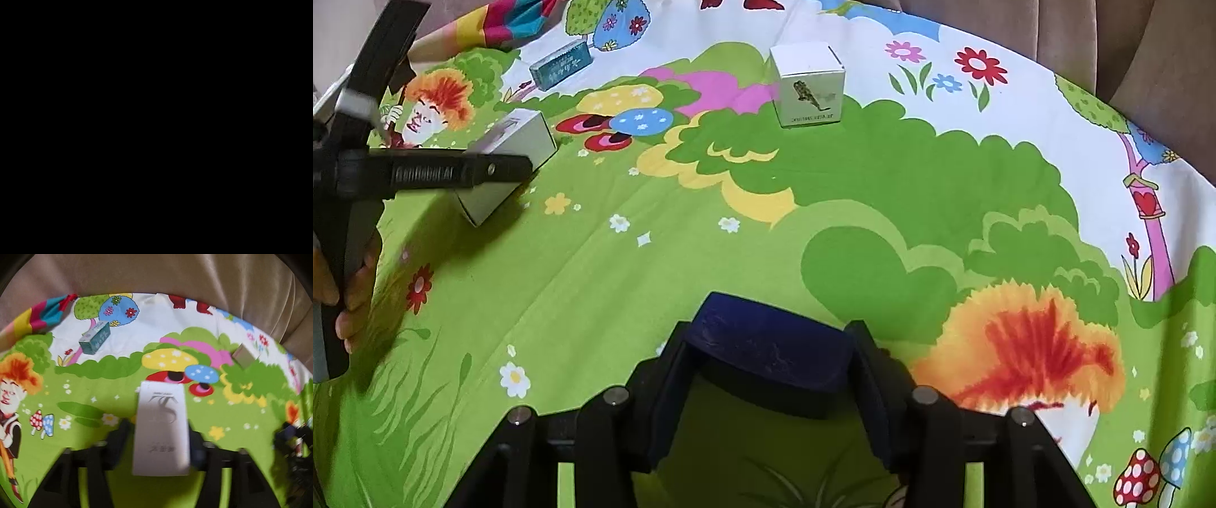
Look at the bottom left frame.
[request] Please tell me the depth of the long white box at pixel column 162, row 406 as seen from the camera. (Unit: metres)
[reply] Its depth is about 0.099 metres.
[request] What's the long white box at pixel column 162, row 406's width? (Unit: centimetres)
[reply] roughly 4.2 centimetres
